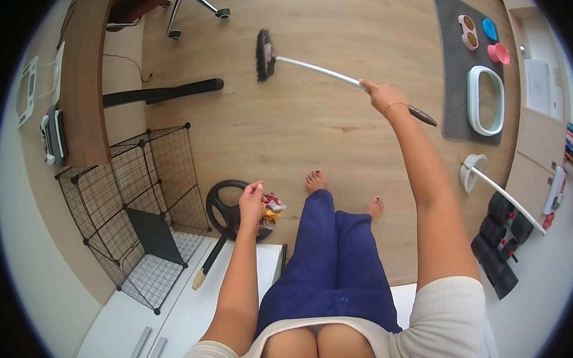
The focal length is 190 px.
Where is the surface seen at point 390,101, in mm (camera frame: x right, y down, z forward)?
(214, -162, 339)

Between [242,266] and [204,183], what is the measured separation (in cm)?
81.9

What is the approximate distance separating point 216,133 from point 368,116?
760mm

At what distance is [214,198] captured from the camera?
43.79 inches

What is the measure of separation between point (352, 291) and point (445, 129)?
3.025 ft

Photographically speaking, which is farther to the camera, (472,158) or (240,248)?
(472,158)

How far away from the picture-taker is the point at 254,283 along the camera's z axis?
1.213 feet

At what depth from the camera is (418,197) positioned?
10.17 inches

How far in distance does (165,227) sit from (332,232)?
0.791 m

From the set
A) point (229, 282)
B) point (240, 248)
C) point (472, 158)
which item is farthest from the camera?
point (472, 158)

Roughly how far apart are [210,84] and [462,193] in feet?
5.177

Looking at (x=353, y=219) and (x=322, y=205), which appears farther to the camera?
(x=353, y=219)

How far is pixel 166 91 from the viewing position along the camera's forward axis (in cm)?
86.0

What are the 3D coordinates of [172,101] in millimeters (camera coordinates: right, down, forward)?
(-650, -435, 895)

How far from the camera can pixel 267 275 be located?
0.853m

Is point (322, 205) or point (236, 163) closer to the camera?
point (322, 205)

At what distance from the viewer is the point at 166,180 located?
838mm

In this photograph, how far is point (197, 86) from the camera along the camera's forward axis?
0.844m

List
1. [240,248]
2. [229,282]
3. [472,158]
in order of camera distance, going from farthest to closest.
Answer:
[472,158]
[240,248]
[229,282]

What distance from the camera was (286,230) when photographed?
1.142 meters

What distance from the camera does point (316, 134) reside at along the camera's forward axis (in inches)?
34.79

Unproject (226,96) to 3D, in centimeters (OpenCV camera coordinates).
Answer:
(-29.6, -40.5, 86.1)

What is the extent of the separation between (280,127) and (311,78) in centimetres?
27.3
